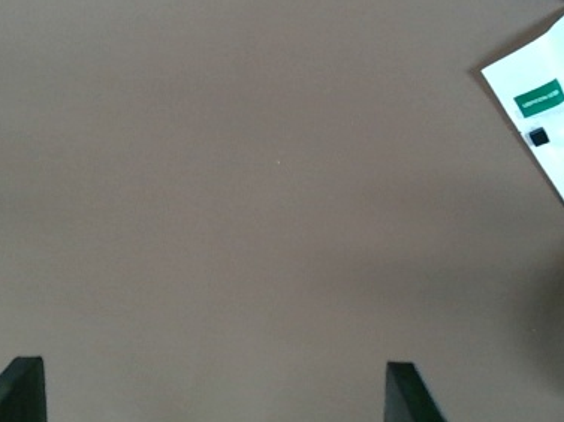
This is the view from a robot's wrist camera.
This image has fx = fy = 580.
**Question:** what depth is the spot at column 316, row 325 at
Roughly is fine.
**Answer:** 63cm or so.

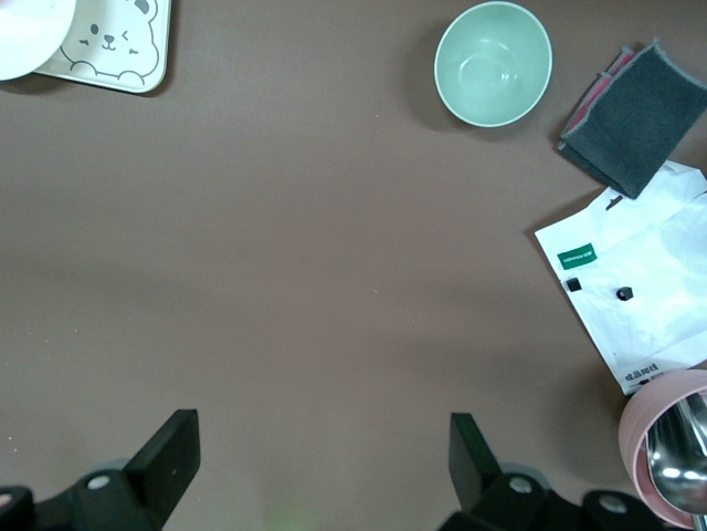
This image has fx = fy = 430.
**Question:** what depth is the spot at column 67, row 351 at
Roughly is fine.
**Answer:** 58cm or so.

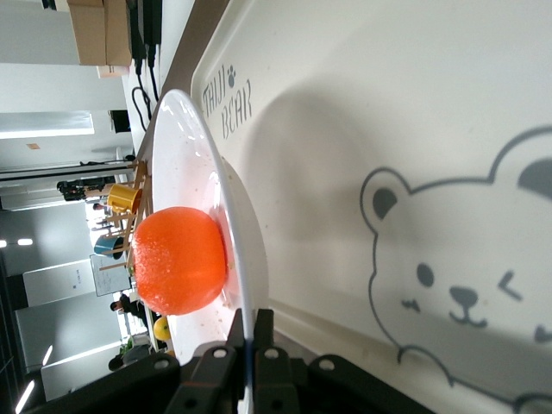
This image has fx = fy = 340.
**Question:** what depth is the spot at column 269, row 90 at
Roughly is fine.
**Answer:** 25cm or so.

